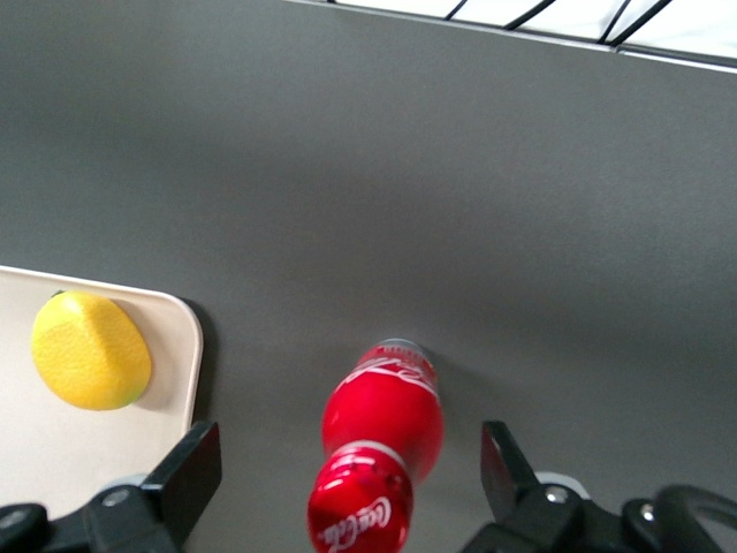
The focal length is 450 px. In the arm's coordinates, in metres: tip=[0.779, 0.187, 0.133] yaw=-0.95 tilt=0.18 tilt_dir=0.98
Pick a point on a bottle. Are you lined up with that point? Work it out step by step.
Bottle: pixel (379, 444)
Spot straight below the gripper: (346, 429)
Error right in the image ~ 0.013 m
Error up in the image ~ 0.003 m
Image right, in the arm's axes = (cos(yaw), sin(yaw)) = (cos(-0.95), sin(-0.95)) = (0.582, -0.813)
Image up, in the arm's axes = (-sin(yaw), cos(yaw)) = (0.813, 0.582)
Move = error right * image right + error up * image up = 0.013 * (0.582, -0.813) + 0.003 * (0.813, 0.582) = (0.010, -0.009) m
Goal = tip + move = (0.779, 0.187) + (0.010, -0.009) = (0.789, 0.178) m
Distance to move = sqrt(0.010**2 + (-0.009)**2) = 0.013 m
Lined up (within 0.02 m)? 0.013 < 0.02, so yes
